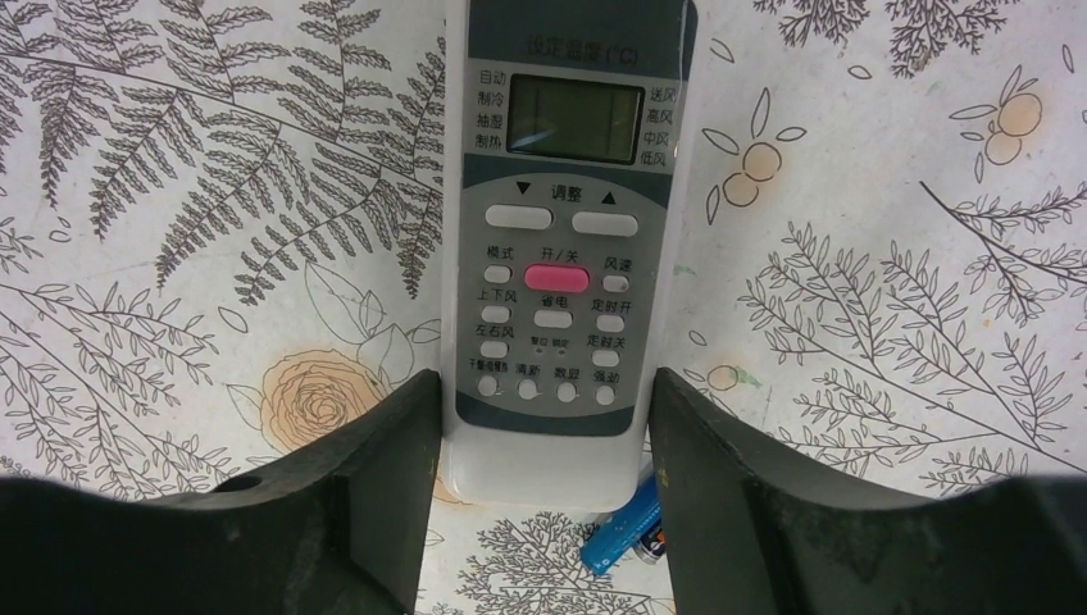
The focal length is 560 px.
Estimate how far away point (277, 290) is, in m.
0.146
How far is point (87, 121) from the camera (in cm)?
13.1
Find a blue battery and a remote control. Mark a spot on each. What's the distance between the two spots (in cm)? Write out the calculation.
Blue battery: pixel (632, 519), depth ≈ 16.2 cm
Remote control: pixel (568, 67), depth ≈ 10.8 cm
Offset in the image plane ≈ 11.0 cm
Depth offset = 16.2 - 10.8 = 5.4 cm
Total distance = √(offset in the image plane² + depth offset²) = √(11.0² + 5.4²) = 12.3 cm
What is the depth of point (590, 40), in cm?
10.6
